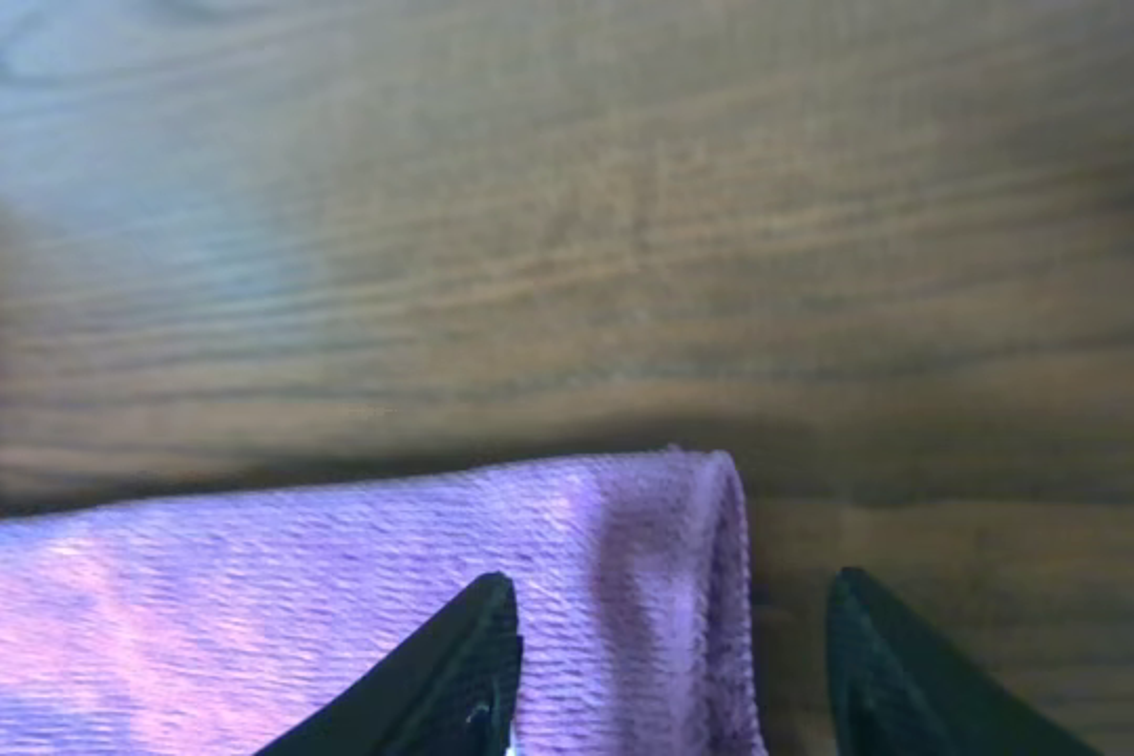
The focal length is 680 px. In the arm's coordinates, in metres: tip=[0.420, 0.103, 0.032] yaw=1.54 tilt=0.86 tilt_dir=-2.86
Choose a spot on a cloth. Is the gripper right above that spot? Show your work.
Cloth: at (198, 612)
Going straight down, the gripper lands at: (691, 627)
Gap right in the picture: about -0.106 m
Gap up in the picture: about 0.003 m
Picture right, in the arm's axes = (cos(yaw), sin(yaw)) = (cos(1.54), sin(1.54)) = (0.031, 1.000)
Picture up, in the arm's axes = (-sin(yaw), cos(yaw)) = (-1.000, 0.031)
Move = gap right * picture right + gap up * picture up = -0.106 * (0.031, 1.000) + 0.003 * (-1.000, 0.031) = (-0.006, -0.106) m
New position = tip + move = (0.420, 0.103) + (-0.006, -0.106) = (0.414, -0.003) m
Length of the move = sqrt((-0.006)^2 + (-0.106)^2) = 0.106 m
Lined up (within 0.02 m)? 0.106 >= 0.02, so no
